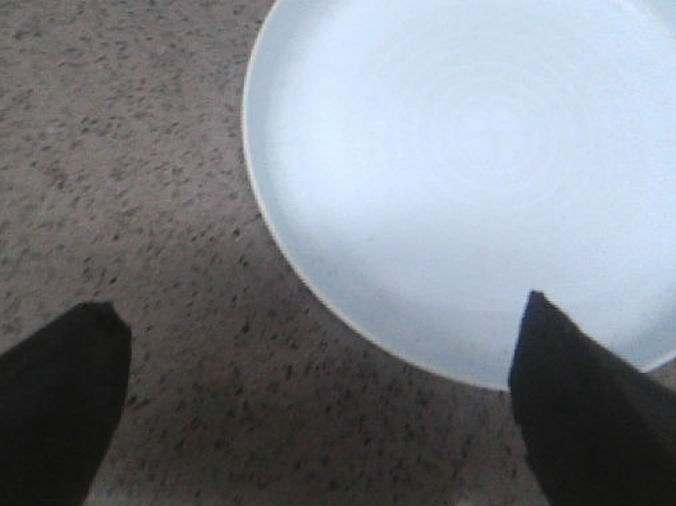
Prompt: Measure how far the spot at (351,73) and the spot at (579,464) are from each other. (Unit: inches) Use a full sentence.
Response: Going straight from the spot at (351,73) to the spot at (579,464) covers 7.2 in.

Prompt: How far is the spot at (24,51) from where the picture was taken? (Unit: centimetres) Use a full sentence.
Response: Looking through the camera, the spot at (24,51) is about 23.7 cm away.

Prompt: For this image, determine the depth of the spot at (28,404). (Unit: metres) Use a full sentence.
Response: The spot at (28,404) lies at roughly 0.083 m from the camera.

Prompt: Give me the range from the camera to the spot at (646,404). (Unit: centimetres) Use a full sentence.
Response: Relative to the camera, the spot at (646,404) sits at a depth of 8.1 cm.

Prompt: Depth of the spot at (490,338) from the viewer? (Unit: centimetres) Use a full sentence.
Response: The z-distance from the camera to the spot at (490,338) is 21.9 cm.

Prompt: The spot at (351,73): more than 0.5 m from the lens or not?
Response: nope

